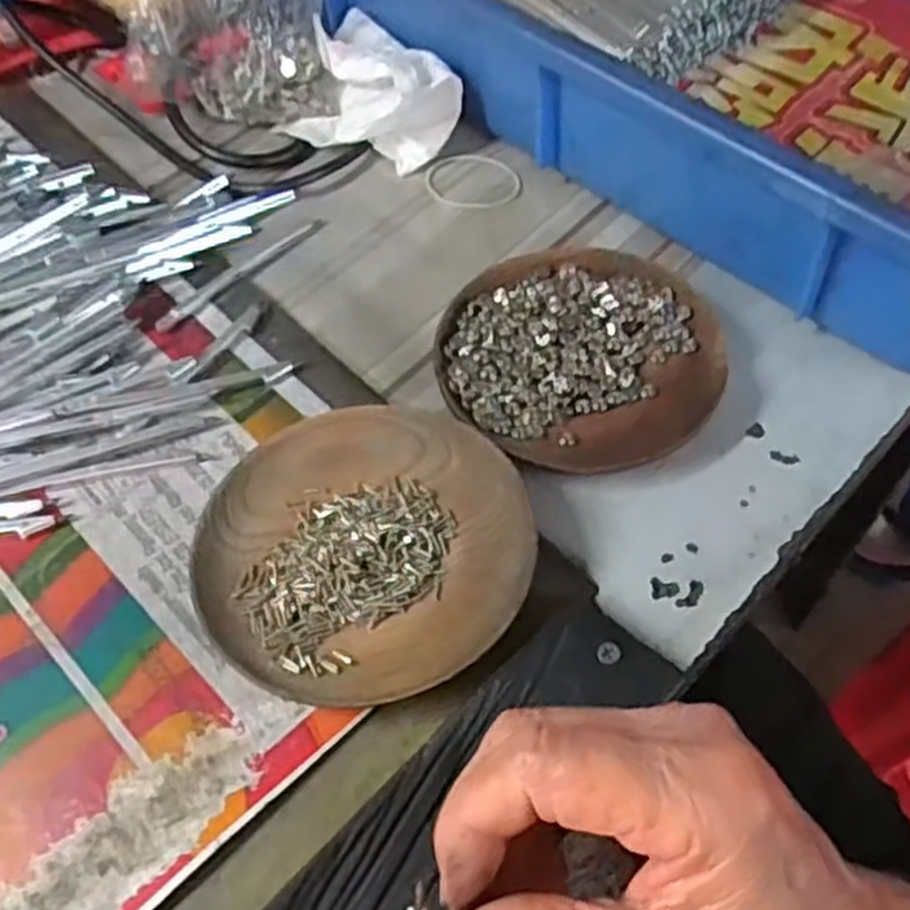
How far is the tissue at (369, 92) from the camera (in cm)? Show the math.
Edge pixels: (318, 46), (462, 108)
Actual size ~ 7.9 cm
Apparent size = sqrt((462 - 318)**2 + (108 - 46)**2) = 157 px
Focal length ~ 870 px
Distance = focal length * actual size / apparent size = 870 * 7.9 / 157 = 43.8 cm
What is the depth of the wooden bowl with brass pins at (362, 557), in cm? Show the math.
Edge pixels: (190, 557), (538, 557)
Actual size ~ 12.4 cm
Apparent size = 538 - 190 = 348 px
Distance = focal length * actual size / apparent size = 870 * 12.4 / 348 = 31.0 cm
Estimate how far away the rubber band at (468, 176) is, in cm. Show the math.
Edge pixels: (424, 182), (523, 182)
Actual size ~ 5.0 cm
Apparent size = 523 - 424 = 99 px
Distance = focal length * actual size / apparent size = 870 * 5.0 / 99 = 43.9 cm
